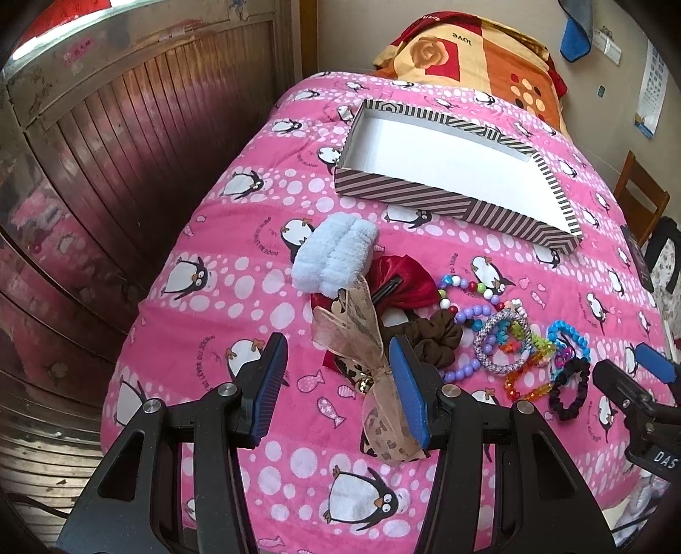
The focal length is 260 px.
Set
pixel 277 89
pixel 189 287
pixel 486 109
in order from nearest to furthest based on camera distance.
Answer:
pixel 189 287, pixel 486 109, pixel 277 89

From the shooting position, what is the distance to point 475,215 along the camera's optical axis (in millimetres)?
251

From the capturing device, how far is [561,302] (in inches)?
8.50

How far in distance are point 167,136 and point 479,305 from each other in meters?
0.46

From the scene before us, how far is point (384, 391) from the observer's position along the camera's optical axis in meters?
0.14

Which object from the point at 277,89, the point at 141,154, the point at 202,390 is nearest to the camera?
the point at 202,390

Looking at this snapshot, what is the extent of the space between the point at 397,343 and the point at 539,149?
567 mm

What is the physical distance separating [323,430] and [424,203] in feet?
0.76

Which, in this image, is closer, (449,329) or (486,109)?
(449,329)

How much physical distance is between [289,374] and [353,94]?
19.19 inches

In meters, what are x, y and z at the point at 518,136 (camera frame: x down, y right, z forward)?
(-0.296, 0.377, 0.388)

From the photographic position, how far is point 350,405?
170mm

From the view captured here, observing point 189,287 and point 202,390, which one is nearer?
point 202,390

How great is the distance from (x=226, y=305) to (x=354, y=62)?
34.08 inches

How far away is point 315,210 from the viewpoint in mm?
266

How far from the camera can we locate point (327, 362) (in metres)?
0.18

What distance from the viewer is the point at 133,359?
0.562 ft

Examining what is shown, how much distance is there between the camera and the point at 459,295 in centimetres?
21.9

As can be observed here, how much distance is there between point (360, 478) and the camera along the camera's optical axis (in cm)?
14.2

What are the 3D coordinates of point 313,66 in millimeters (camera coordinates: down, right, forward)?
(-698, -76, 653)

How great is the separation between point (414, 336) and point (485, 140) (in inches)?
15.41

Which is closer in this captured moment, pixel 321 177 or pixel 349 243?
pixel 349 243

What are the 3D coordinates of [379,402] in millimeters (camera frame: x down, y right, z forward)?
(72, 25, 140)
